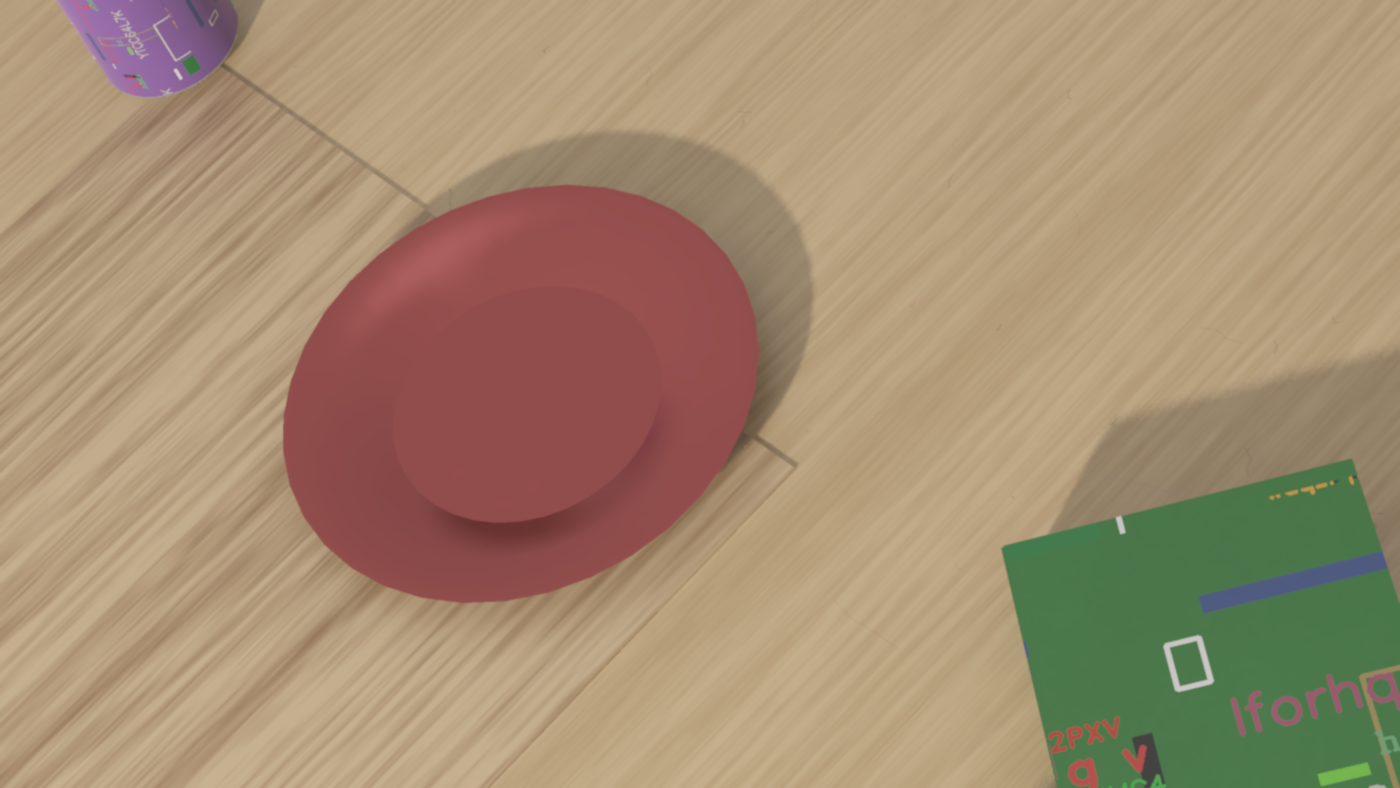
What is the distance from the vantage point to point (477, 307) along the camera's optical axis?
1162mm

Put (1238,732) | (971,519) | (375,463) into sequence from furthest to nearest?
(375,463), (971,519), (1238,732)

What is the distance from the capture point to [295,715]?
108.1 cm

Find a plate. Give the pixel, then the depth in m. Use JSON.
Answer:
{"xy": [520, 393], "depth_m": 1.133}

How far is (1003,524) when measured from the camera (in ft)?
3.447

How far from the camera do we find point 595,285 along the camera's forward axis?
1.152 metres

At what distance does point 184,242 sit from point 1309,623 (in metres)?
0.525

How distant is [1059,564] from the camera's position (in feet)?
3.269

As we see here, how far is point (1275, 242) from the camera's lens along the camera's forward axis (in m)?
1.089

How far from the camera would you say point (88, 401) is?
3.911 ft

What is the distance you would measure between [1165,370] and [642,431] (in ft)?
0.664

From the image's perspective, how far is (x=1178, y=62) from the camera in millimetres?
1148

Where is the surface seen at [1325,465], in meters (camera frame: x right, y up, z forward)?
(0.218, -0.025, 0.992)

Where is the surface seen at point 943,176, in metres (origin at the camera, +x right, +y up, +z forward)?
(0.098, 0.088, 1.146)

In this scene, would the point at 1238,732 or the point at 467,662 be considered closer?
the point at 1238,732

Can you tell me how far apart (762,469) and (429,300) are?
16.8 cm

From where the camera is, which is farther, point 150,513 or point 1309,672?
point 150,513

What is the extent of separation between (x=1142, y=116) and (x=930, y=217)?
0.309ft
